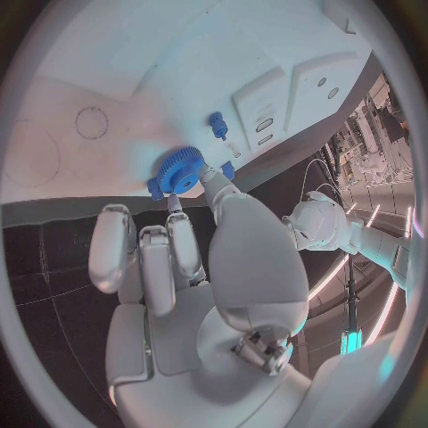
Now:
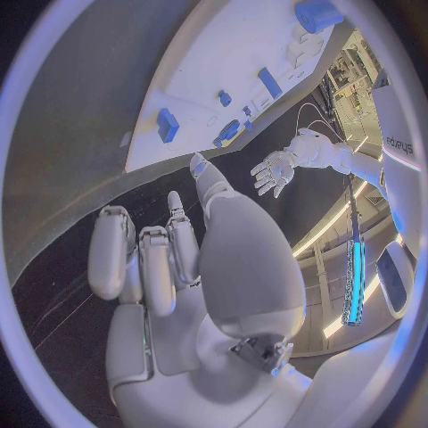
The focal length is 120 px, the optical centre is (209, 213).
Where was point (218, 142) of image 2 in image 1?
[153, 187]
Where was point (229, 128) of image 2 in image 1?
[172, 161]
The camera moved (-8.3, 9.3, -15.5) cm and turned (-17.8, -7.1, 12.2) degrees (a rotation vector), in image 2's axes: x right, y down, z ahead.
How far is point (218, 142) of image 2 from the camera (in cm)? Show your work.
Match in image 1: (153, 187)
Lens distortion: too large to triangulate
Estimated depth ≈ 29.2 cm
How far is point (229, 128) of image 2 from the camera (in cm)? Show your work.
Match in image 1: (172, 161)
Lens distortion: too large to triangulate
Estimated depth ≈ 25.6 cm
